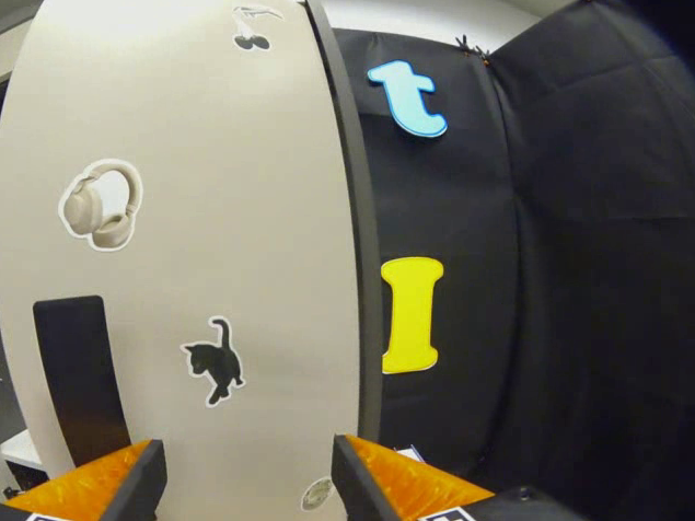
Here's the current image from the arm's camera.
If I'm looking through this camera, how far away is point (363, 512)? 88 mm
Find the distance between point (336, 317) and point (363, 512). 195 mm
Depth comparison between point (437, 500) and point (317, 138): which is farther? point (317, 138)
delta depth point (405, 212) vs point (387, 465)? 663 mm
